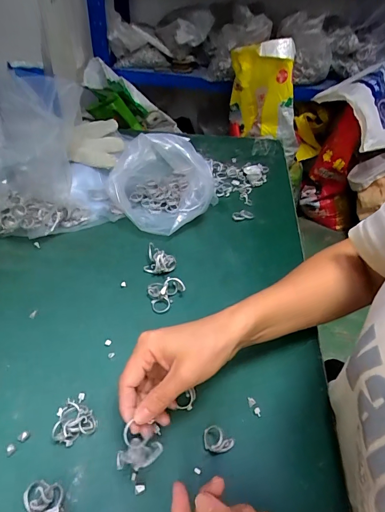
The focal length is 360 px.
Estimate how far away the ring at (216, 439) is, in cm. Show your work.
Edge pixels: (203, 440), (234, 440)
Actual size ≈ 2.9 cm
Size in pixels = 234 - 203 = 31 px
Distance = focal length · actual size / size in pixels = 360 · 2.9 / 31 = 33.7 cm
